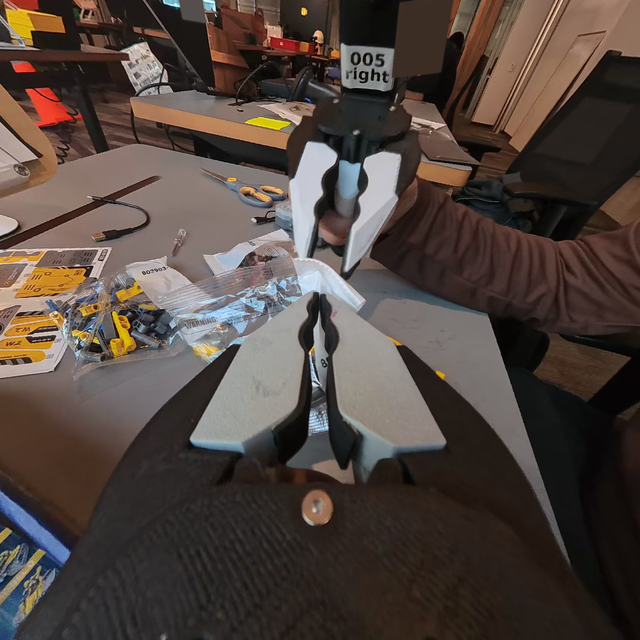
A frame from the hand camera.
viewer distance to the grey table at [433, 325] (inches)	12.4
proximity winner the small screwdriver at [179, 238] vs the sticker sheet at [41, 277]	sticker sheet
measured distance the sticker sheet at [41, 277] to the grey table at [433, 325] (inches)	17.2
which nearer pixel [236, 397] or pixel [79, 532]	pixel [236, 397]
